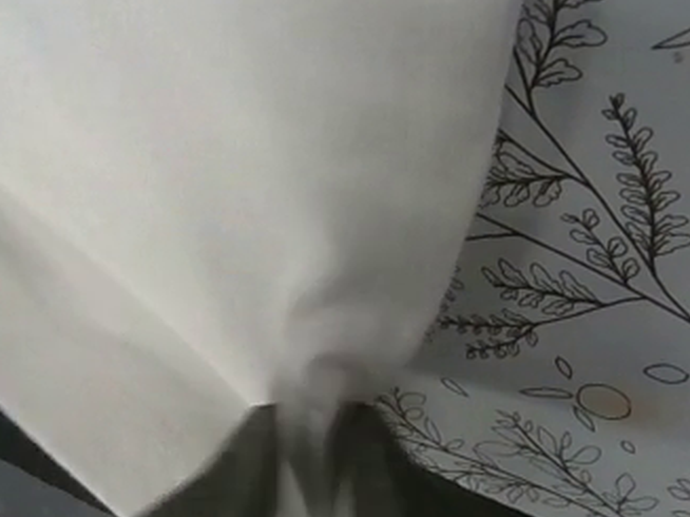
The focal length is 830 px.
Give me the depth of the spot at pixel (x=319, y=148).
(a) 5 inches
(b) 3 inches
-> (a) 5 inches
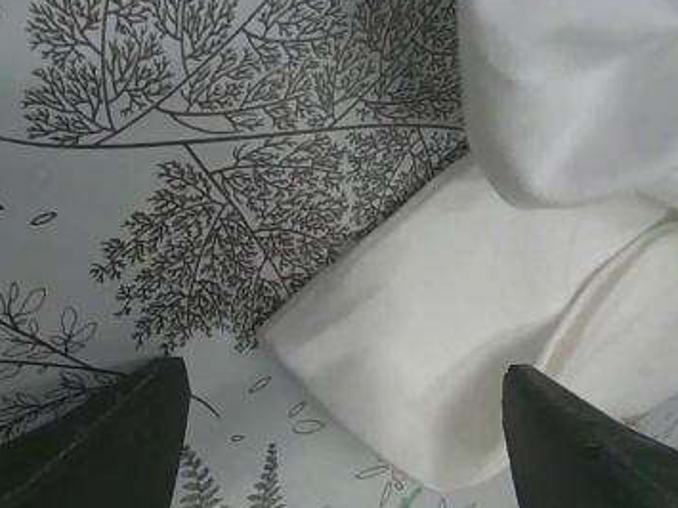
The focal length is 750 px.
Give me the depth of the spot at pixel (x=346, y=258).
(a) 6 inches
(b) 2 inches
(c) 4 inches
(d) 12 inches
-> (a) 6 inches
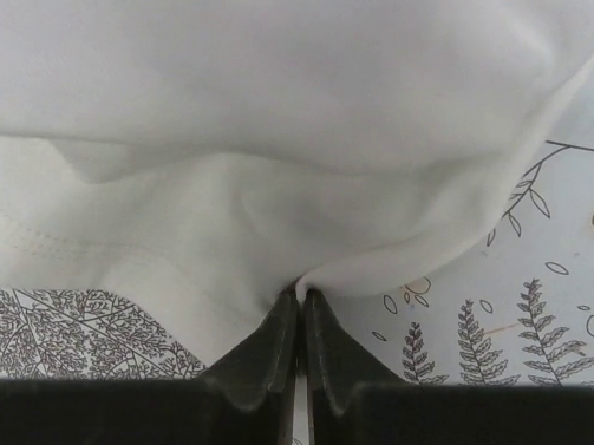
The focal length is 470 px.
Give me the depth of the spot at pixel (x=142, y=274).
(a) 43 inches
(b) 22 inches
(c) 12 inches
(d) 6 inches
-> (d) 6 inches
